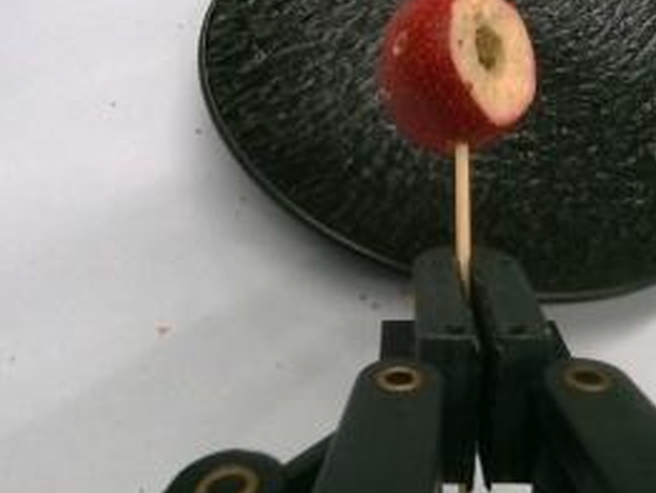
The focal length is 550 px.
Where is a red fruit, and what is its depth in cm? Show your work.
Location: (454, 53)
Opposite edges: (387, 101), (528, 30)
Span in the image = √((528 - 387)² + (101 - 30)²) = 158 px
Actual span ≈ 2.7 cm
Depth = focal length × actual span / span in the image = 550 × 2.7 / 158 = 9.4 cm
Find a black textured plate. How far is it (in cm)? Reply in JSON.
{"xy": [609, 188], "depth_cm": 19.3}
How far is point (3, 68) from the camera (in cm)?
19.4
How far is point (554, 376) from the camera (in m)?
0.07
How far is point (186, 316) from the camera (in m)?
0.16
